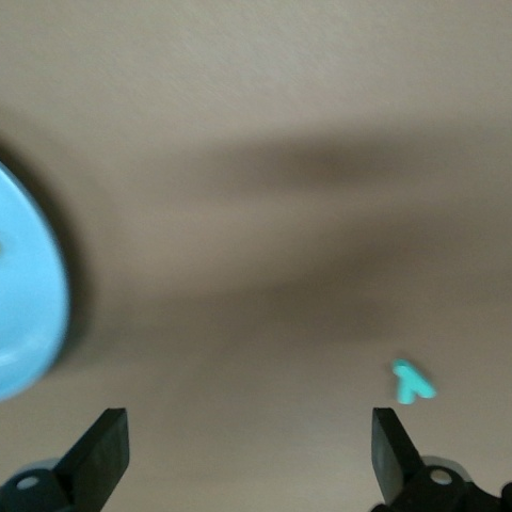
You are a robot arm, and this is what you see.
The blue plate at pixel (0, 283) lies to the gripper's left.
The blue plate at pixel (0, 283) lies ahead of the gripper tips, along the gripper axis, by 3.9 in.
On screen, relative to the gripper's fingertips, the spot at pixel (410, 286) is higher.
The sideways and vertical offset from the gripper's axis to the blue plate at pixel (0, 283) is 6.5 in left and 1.5 in up.
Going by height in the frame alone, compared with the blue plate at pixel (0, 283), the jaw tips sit lower.
